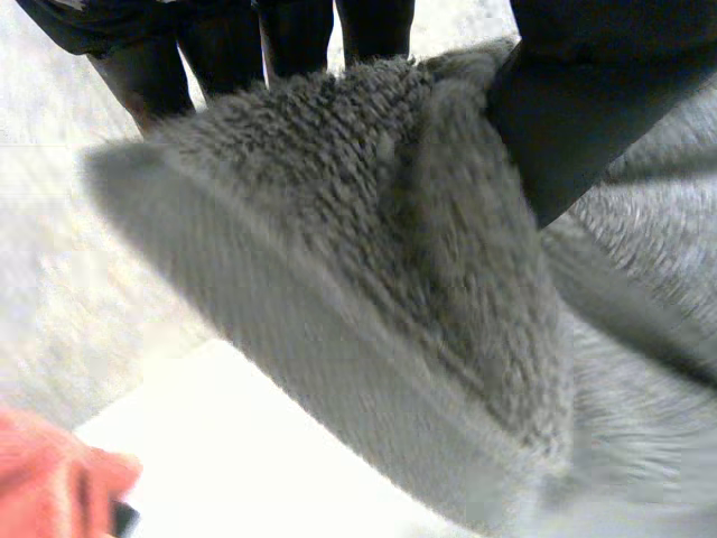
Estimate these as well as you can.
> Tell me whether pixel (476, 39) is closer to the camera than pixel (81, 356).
nope
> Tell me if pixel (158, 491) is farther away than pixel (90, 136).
nope
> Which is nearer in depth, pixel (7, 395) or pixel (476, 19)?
pixel (7, 395)
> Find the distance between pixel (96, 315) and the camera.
53.5 centimeters
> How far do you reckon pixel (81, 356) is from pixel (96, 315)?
5.3 centimeters
